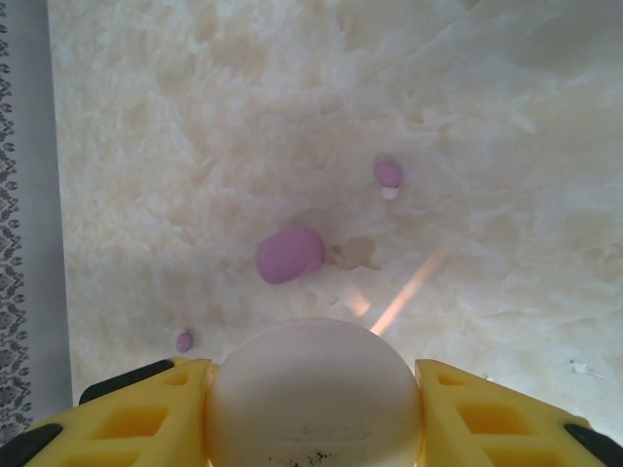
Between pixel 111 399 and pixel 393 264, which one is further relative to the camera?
pixel 393 264

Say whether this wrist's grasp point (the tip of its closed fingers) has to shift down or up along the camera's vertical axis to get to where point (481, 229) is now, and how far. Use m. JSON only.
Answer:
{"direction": "up", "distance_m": 0.041}

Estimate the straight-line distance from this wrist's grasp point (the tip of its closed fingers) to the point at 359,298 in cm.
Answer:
21.2

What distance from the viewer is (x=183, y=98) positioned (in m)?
0.407

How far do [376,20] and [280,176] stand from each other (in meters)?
0.142

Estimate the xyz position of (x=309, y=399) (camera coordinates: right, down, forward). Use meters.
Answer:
(-0.001, 0.032, 0.075)

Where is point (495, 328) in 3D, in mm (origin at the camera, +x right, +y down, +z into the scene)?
(119, 59, 247)

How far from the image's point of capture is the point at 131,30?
45.3 centimetres

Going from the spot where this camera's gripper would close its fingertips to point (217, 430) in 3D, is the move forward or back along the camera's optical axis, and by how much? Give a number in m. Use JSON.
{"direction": "back", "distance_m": 0.024}

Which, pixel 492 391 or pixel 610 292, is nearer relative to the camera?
pixel 492 391

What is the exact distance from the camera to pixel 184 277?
0.426m

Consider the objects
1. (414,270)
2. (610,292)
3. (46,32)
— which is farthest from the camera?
(46,32)

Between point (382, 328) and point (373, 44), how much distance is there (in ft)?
0.699

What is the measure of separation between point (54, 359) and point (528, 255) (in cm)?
73.0

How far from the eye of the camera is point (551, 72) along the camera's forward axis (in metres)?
0.221

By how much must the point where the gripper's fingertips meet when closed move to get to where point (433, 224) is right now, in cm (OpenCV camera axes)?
(8.4, -4.5, 17.2)

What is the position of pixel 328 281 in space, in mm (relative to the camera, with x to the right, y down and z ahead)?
(14, 36, 318)

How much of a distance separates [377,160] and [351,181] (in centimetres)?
2.6

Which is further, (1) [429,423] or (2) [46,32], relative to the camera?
(2) [46,32]

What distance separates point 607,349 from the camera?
0.702ft

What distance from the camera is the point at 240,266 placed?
37.4 cm

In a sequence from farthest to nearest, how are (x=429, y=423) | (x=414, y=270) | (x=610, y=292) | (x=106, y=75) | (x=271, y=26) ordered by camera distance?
(x=106, y=75) > (x=271, y=26) > (x=414, y=270) > (x=610, y=292) > (x=429, y=423)

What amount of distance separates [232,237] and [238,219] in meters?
0.021

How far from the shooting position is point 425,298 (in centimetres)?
27.2

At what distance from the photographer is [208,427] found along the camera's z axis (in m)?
0.064

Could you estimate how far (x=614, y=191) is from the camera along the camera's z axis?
20.8cm

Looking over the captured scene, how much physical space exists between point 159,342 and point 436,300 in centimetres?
34.5
